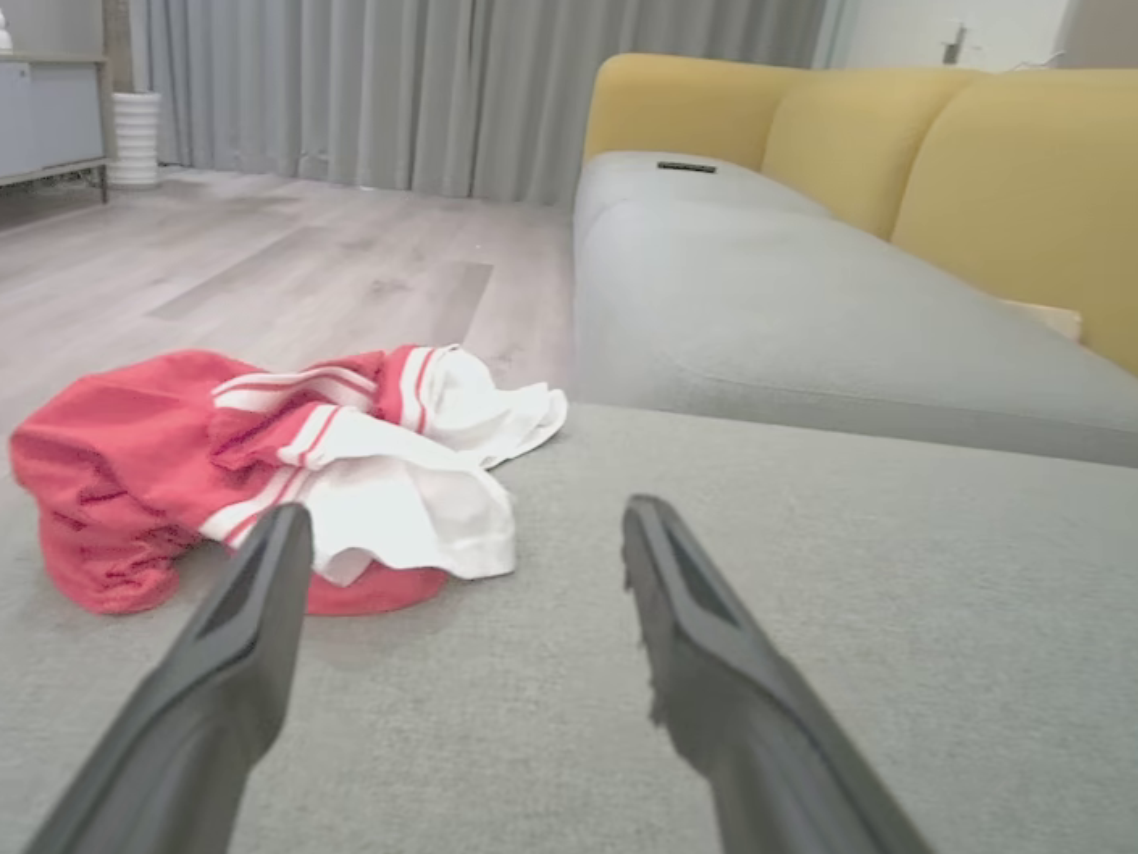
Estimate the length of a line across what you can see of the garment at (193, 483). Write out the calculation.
True size ≈ 19.0 cm
Edges: (23, 486), (492, 478)
Apparent size = √((492 − 23)² + (486 − 478)²) = 469 px
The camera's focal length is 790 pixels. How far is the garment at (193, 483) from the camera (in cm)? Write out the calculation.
Distance from the camera = focal length × true size ÷ apparent size = 790 × 19.0 ÷ 469 = 32.0 cm
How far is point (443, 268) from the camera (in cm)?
248.7
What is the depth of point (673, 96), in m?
2.801
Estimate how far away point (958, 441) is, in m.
0.728
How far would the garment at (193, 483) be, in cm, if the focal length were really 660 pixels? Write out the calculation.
Distance from the camera = focal length × true size ÷ apparent size = 660 × 19.0 ÷ 469 = 26.7 cm
